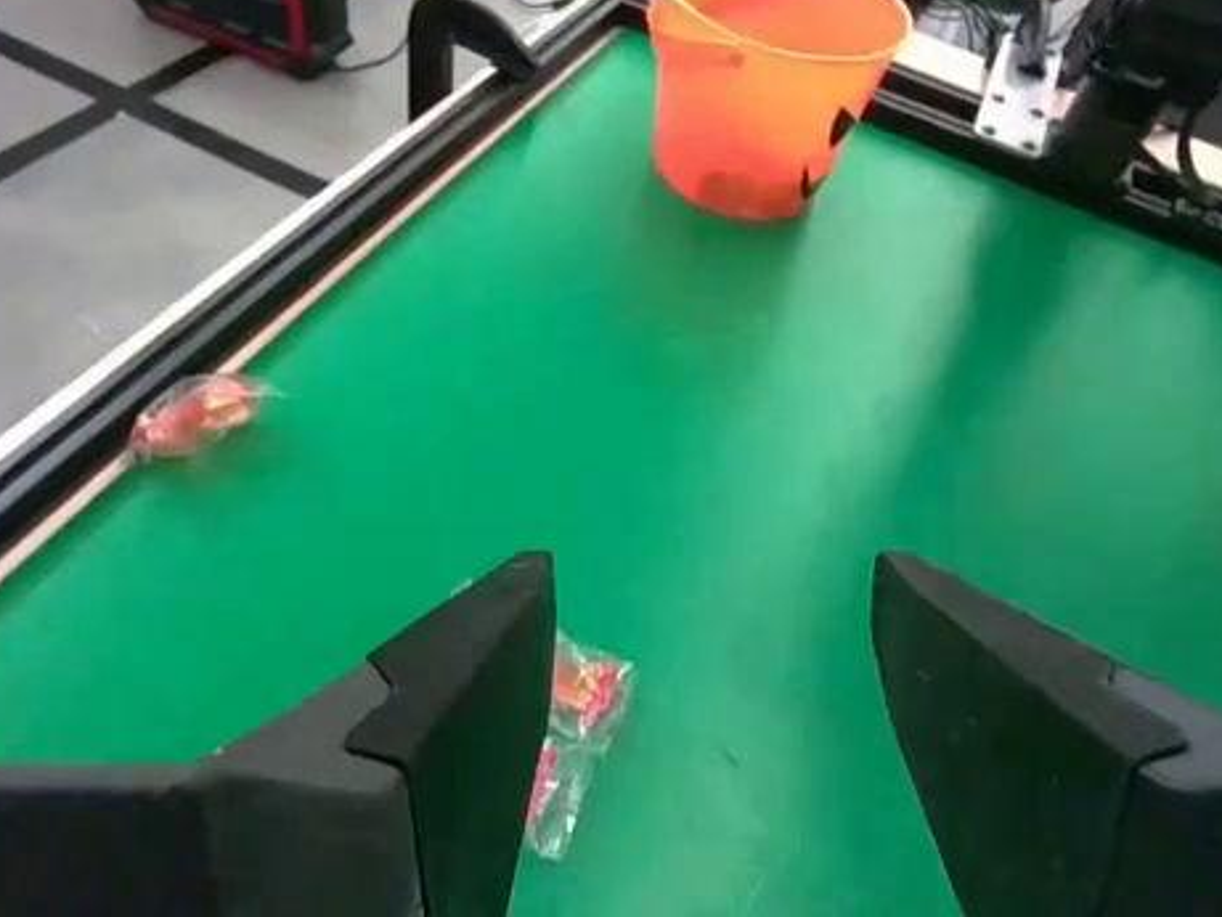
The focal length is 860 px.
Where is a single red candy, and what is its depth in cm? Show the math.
Position in the image: (200, 422)
Endpoints: (131, 451), (252, 380)
Apparent size = √((252 − 131)² + (451 − 380)²) = 140 px
True size ≈ 5.5 cm
Distance = focal length × true size ÷ apparent size = 860 × 5.5 ÷ 140 = 33.8 cm
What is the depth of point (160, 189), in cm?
169.0
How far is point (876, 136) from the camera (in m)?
0.622
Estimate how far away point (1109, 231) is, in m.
0.597
